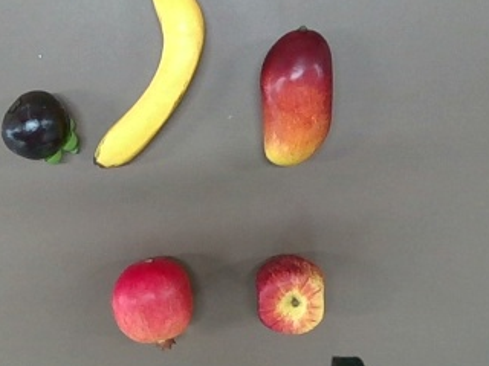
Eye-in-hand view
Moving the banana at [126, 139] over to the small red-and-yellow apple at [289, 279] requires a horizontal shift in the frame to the right.
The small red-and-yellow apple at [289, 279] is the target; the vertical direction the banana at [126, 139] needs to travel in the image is down.
